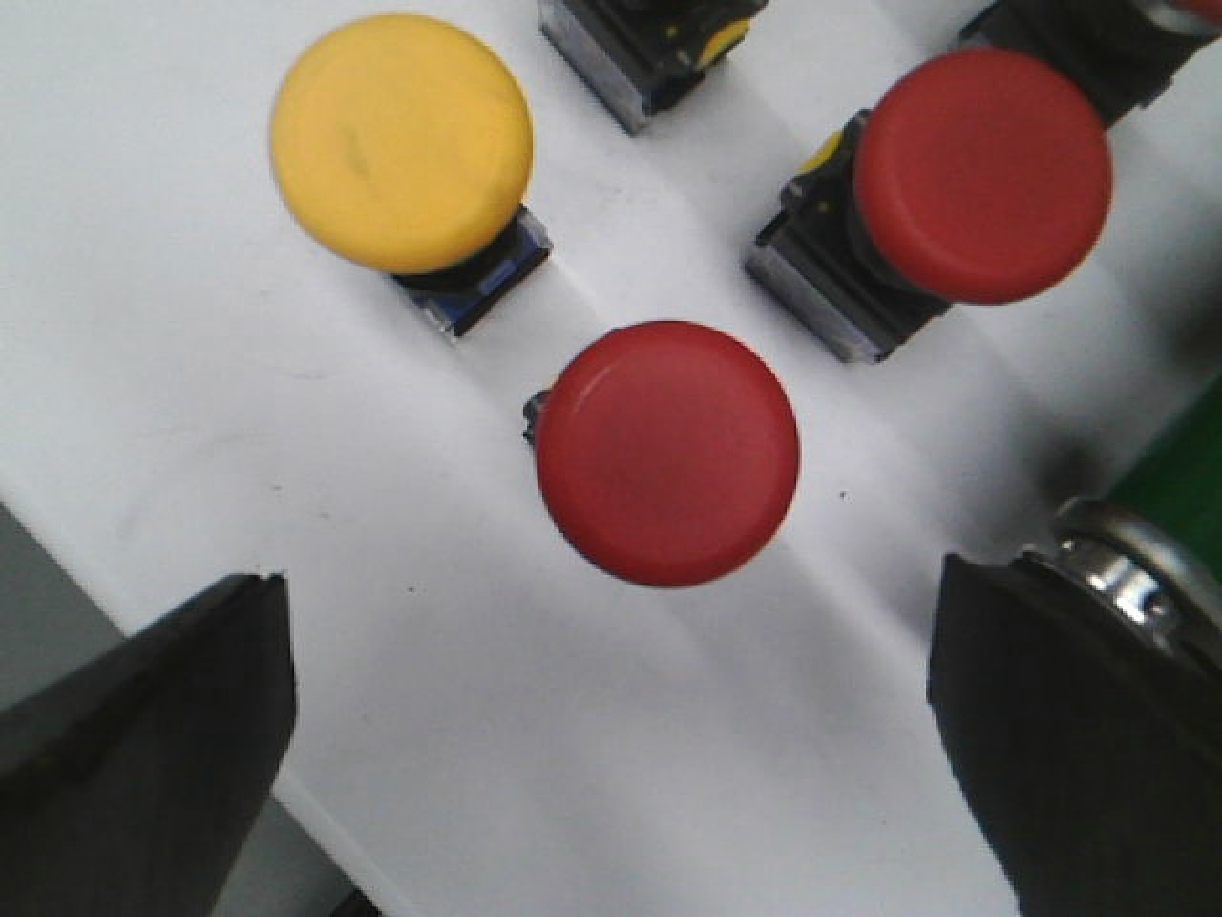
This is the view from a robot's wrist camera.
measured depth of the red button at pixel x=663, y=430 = 13.3 cm
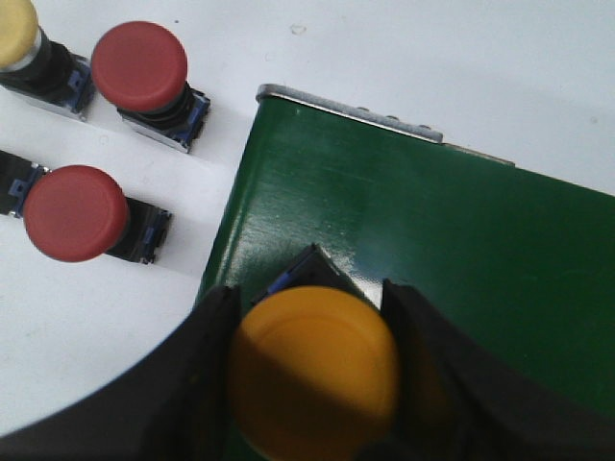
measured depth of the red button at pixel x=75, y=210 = 18.4 cm
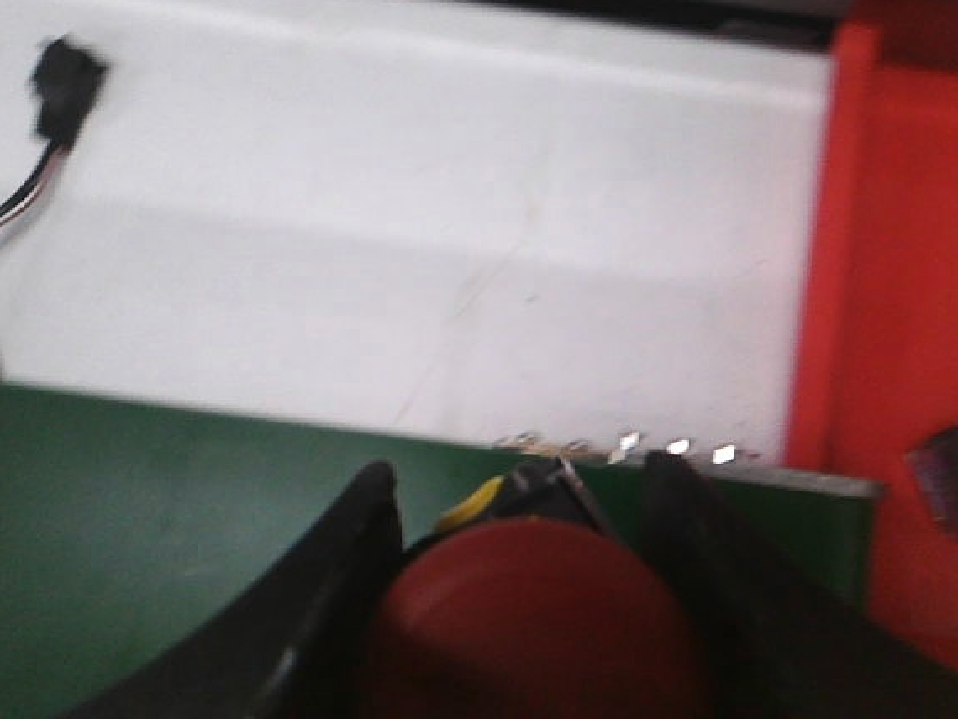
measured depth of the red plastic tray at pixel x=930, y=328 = 30.2 cm
